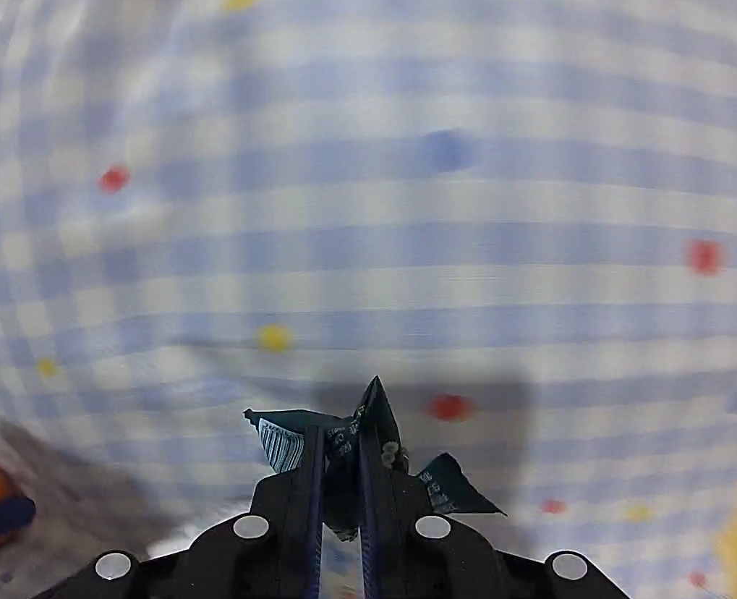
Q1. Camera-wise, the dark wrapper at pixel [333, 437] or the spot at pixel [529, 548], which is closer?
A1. the dark wrapper at pixel [333, 437]

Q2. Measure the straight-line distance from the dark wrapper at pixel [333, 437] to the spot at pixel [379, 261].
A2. 64 millimeters

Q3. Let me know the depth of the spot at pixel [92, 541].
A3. 221 millimeters

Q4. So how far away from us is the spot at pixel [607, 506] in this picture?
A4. 188 millimeters

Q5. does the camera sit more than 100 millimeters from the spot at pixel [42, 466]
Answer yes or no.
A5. yes

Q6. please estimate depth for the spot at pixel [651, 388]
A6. 161 millimeters

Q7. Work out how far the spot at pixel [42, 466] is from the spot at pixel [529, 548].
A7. 277 millimeters

